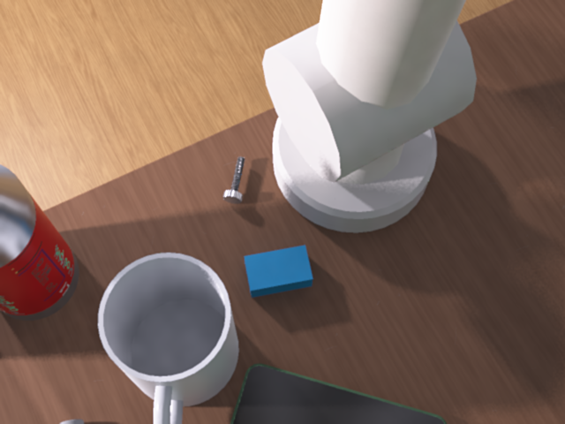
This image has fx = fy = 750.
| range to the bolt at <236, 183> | 581 mm |
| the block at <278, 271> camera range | 546 mm |
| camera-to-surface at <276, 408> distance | 517 mm |
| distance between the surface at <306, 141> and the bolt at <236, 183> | 102 mm |
